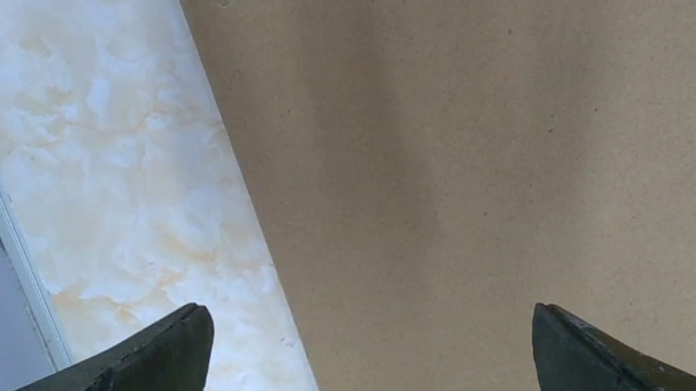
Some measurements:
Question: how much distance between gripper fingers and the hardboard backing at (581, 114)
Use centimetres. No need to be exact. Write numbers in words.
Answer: Ten centimetres

